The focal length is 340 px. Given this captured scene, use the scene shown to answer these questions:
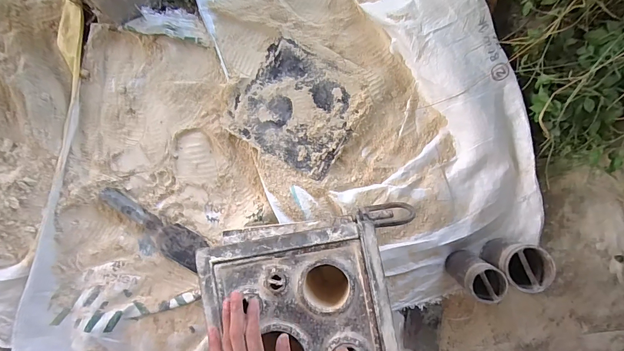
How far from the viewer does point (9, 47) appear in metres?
0.70

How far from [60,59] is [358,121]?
2.111ft

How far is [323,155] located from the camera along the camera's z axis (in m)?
0.66

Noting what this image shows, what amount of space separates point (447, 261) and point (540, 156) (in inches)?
9.88

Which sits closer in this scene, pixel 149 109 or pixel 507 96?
pixel 507 96

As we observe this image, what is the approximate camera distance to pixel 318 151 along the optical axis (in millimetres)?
658

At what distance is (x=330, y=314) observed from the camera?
0.45 meters

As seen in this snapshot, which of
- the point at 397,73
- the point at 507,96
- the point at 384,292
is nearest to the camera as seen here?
the point at 384,292

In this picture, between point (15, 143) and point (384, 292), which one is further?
point (15, 143)

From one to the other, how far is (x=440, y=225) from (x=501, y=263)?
11.7 centimetres

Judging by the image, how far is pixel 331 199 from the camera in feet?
2.13

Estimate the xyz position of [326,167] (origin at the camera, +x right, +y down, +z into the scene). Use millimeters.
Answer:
(28, -15, 654)

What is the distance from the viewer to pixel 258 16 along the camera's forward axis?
0.69 metres

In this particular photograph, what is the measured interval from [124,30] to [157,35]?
0.08 meters

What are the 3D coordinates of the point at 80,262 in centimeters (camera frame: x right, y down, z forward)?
(-46.4, 17.6, 68.0)

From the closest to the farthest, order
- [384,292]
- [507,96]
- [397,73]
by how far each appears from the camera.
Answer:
[384,292] < [507,96] < [397,73]

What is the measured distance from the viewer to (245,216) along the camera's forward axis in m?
0.66

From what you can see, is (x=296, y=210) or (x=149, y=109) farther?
(x=149, y=109)

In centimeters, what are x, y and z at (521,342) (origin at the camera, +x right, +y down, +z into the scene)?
(38.8, 30.9, 62.7)

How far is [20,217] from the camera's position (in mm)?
680

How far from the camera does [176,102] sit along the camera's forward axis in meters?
0.70

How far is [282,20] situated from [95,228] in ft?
1.87

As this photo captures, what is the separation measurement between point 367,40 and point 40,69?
67.7cm
